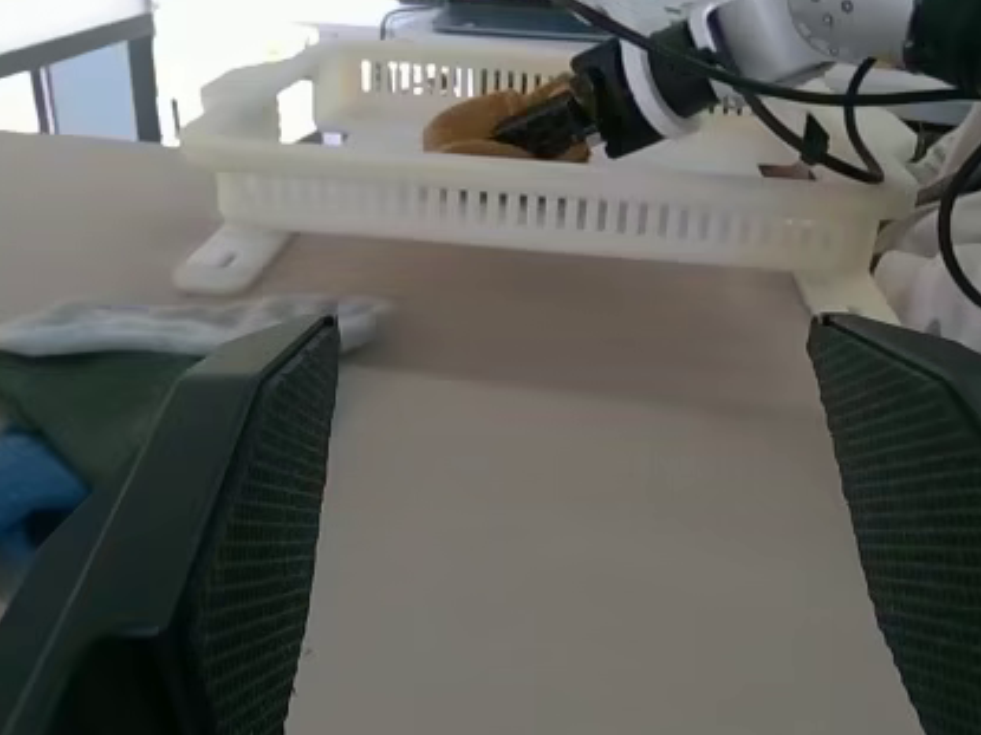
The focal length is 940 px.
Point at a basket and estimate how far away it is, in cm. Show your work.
Pixel: (686, 202)
Edges: (194, 161), (912, 183)
Apparent size = √((912 − 194)² + (183 − 161)²) = 718 px
Real size ≈ 32.5 cm
Depth = focal length × real size ÷ apparent size = 940 × 32.5 ÷ 718 = 42.5 cm
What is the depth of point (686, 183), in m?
0.407
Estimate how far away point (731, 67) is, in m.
0.445
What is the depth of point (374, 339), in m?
0.474
